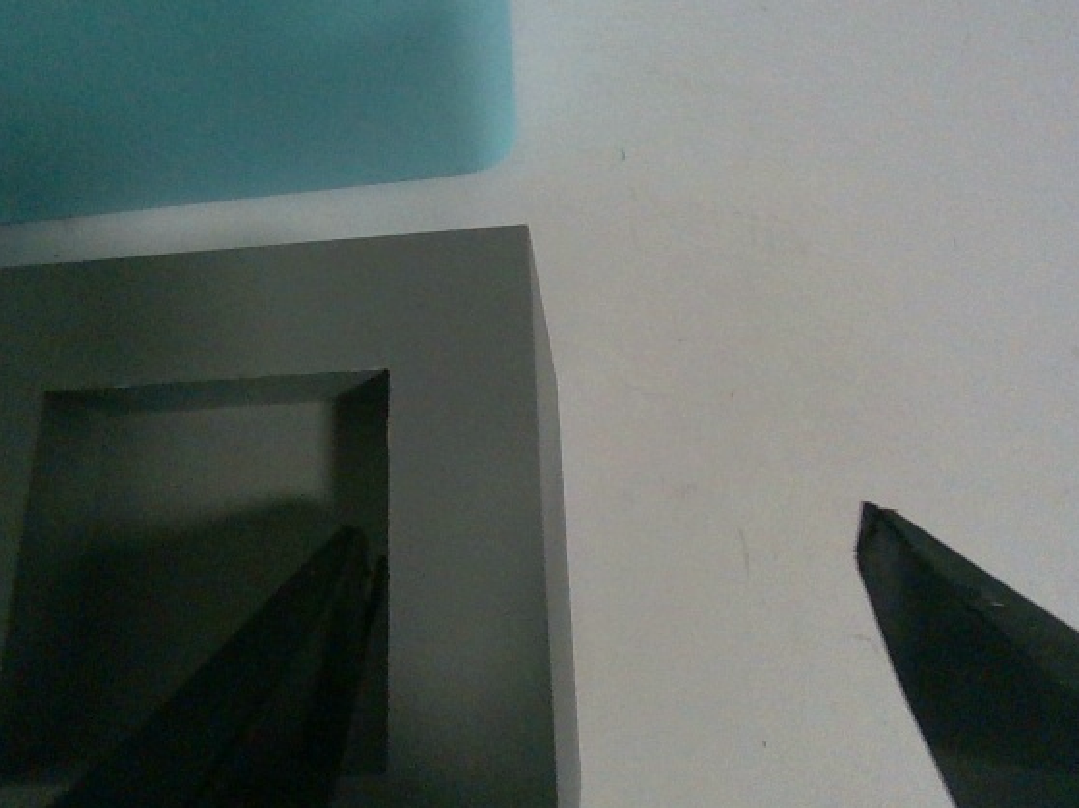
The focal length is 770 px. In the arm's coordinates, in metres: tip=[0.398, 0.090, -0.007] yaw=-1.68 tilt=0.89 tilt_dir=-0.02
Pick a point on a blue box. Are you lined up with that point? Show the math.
Blue box: at (112, 51)
Where the gripper would land if it went straight down: (588, 586)
Offset right in the image: about -0.086 m
Offset up in the image: about 0.091 m
Image right, in the arm's axes = (cos(yaw), sin(yaw)) = (cos(-1.68), sin(-1.68)) = (-0.109, -0.994)
Image up, in the arm's axes = (-sin(yaw), cos(yaw)) = (0.994, -0.109)
Move = offset right * image right + offset up * image up = -0.086 * (-0.109, -0.994) + 0.091 * (0.994, -0.109) = (0.100, 0.076) m
Goal = tip + move = (0.398, 0.090) + (0.100, 0.076) = (0.498, 0.166) m
Distance to move = sqrt(0.100^2 + 0.076^2) = 0.126 m
Lined up (within 0.02 m)? 0.126 >= 0.02, so no
